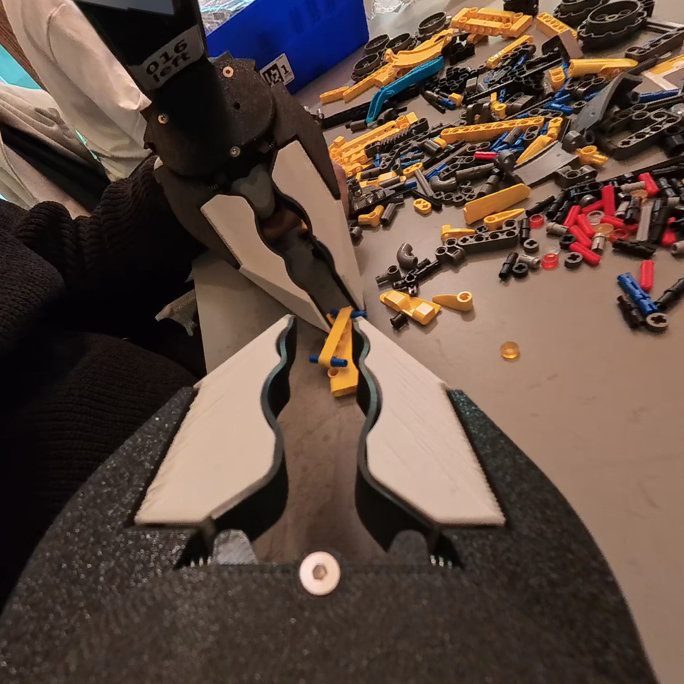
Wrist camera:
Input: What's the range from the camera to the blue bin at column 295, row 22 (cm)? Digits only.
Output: 43.7
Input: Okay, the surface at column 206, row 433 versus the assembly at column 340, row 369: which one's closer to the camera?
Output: surface at column 206, row 433
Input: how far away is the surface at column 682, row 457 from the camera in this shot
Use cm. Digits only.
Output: 12.5
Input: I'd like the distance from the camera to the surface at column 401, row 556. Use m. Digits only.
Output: 0.057
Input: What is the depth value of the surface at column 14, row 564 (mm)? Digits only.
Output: 172
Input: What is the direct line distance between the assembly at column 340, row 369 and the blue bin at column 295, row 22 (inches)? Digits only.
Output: 18.9
